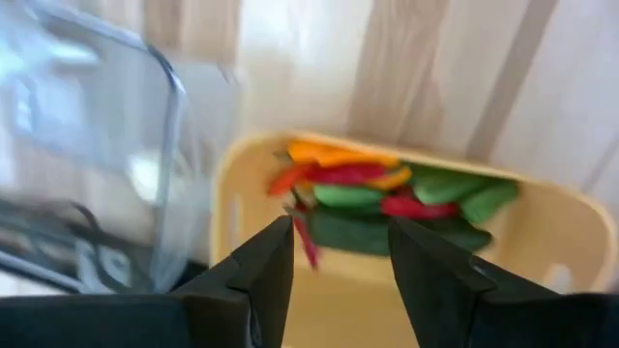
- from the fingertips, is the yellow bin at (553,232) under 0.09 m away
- no
